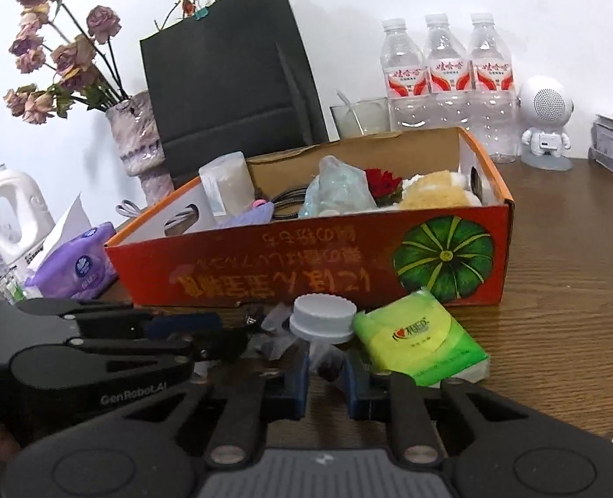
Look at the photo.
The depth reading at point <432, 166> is 357 mm.
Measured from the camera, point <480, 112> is 382 mm away.
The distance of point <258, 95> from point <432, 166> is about 250 mm.
